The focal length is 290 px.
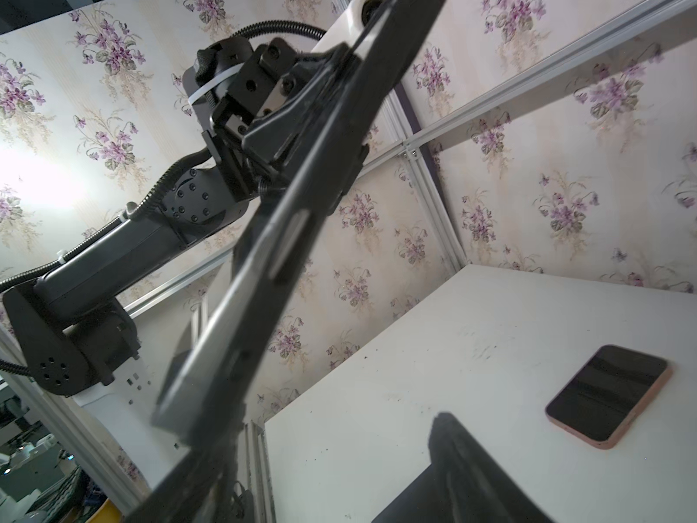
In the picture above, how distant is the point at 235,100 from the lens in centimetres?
18.4

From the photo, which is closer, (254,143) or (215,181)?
(254,143)

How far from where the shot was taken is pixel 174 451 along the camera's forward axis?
37.8 centimetres

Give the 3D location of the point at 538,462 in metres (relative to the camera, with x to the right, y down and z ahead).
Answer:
(0.232, 0.232, 0.377)

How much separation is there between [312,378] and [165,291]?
42.9 cm

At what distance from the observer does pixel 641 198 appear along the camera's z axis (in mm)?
509

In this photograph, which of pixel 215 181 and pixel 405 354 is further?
pixel 405 354

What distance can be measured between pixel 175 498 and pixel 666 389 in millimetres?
540

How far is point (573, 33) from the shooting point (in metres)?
0.49

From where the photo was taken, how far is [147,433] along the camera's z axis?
0.36m

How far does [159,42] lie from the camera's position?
62.7 centimetres

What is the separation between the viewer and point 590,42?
1.365 feet

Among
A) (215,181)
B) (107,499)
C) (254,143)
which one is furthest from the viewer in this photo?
(107,499)

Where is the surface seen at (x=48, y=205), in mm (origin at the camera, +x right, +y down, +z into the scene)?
(-625, -109, 575)

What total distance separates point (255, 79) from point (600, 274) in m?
0.70

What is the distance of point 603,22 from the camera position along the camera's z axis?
0.45m

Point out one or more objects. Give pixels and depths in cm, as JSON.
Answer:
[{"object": "pink case", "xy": [608, 393], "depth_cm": 39.8}]

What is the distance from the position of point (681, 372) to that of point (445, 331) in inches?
13.83
